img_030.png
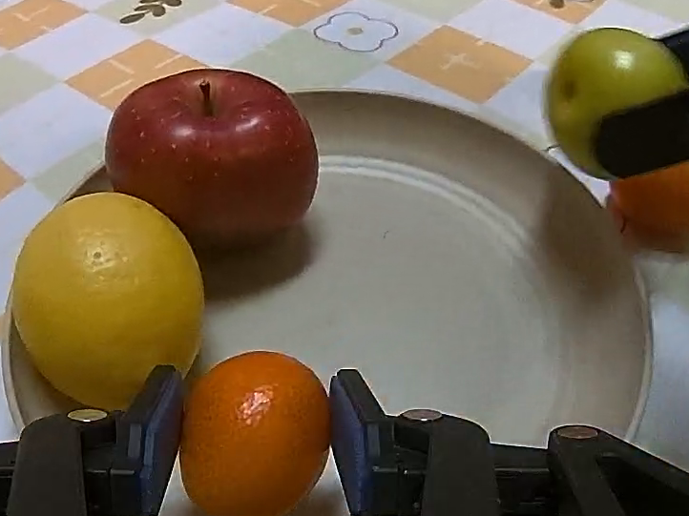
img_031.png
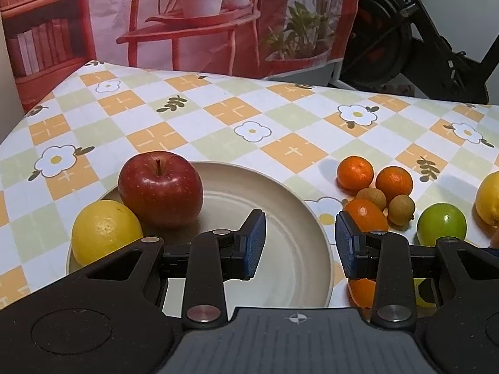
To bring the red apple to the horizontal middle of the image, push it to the right.
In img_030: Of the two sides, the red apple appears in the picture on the left.
